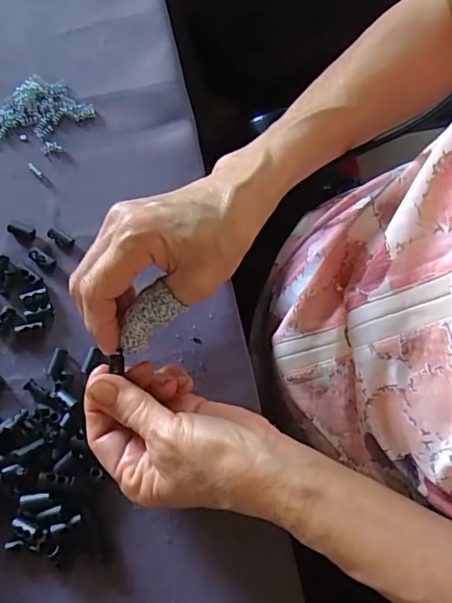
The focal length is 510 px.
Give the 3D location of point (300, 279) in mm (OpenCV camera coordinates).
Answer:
(53, -17, 376)

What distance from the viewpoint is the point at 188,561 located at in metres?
0.311

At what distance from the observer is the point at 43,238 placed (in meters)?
0.348

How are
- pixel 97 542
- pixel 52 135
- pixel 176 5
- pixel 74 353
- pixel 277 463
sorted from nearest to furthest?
pixel 277 463
pixel 97 542
pixel 74 353
pixel 52 135
pixel 176 5

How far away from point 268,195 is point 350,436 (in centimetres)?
16.4

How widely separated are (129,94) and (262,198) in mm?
169

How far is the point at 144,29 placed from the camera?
1.296 feet

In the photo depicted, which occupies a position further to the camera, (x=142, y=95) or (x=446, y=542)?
(x=142, y=95)

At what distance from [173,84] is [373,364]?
256 millimetres

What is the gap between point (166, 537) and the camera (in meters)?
0.312

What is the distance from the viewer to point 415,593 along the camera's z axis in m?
0.257

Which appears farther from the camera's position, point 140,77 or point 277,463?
point 140,77

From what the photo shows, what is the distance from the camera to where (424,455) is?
28.2 centimetres

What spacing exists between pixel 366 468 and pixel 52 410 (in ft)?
0.660

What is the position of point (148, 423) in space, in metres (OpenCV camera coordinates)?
(-0.042, 0.063, 0.267)

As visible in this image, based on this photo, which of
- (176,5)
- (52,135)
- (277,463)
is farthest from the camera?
(176,5)

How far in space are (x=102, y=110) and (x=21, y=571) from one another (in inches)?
12.38

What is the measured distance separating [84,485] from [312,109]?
0.264m

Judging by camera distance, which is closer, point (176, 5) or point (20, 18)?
point (20, 18)

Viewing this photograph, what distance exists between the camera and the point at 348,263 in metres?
0.336

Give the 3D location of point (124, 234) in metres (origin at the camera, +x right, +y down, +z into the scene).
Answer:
(-0.051, -0.034, 0.247)

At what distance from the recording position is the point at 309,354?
348mm

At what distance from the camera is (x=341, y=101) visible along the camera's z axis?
0.307 meters
